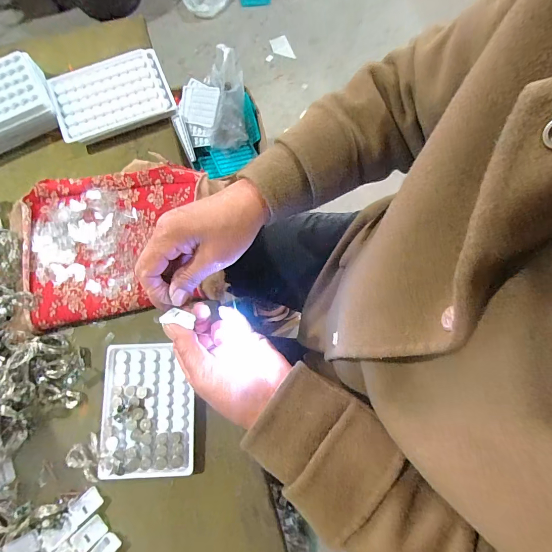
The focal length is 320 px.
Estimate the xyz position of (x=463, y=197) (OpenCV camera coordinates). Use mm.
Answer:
(108, -45, 183)

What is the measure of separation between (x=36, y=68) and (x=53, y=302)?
0.961ft

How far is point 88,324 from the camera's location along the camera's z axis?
0.358m

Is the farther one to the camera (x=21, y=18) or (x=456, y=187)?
(x=21, y=18)

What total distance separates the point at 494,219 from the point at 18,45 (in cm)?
197.4

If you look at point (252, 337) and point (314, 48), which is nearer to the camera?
point (252, 337)

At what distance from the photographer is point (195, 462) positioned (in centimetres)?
33.1

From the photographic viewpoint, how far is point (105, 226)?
0.370 metres

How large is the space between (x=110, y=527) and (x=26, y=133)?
0.453 meters

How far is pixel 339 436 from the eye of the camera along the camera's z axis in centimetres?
23.9

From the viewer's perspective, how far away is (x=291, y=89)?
122.1cm

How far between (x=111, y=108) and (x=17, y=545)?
18.47 inches

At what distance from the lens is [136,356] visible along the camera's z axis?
34.8 cm

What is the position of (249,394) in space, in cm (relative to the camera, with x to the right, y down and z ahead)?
(-2.0, 9.1, 24.9)

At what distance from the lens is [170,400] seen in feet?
1.109

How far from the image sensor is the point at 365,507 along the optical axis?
22.4cm

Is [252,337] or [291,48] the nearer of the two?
[252,337]

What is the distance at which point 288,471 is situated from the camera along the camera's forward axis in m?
0.236

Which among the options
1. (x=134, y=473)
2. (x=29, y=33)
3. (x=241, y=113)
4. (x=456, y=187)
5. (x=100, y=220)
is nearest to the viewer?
(x=456, y=187)

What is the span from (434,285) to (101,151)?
41.2 centimetres

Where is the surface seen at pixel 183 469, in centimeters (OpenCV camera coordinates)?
(-9.3, 19.3, 32.3)

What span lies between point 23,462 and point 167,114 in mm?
416

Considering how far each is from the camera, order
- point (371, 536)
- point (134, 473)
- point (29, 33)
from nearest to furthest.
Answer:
point (371, 536) → point (134, 473) → point (29, 33)
